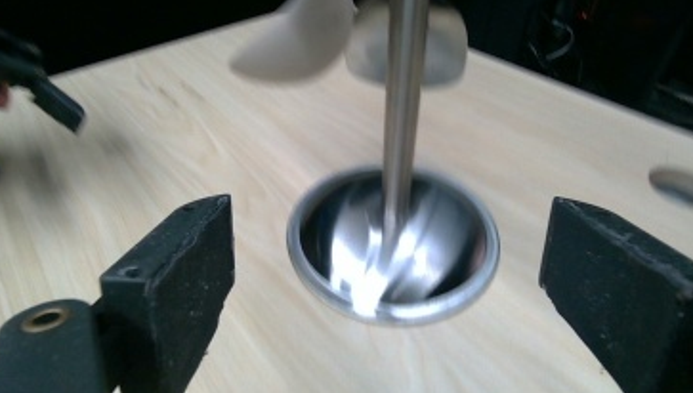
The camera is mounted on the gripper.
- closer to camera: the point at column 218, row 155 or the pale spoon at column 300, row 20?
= pale spoon at column 300, row 20
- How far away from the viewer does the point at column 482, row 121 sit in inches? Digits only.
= 16
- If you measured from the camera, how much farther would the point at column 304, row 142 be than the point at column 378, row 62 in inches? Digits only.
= 4
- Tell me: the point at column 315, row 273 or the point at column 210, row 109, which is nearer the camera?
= point at column 315, row 273
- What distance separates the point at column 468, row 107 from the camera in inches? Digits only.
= 16
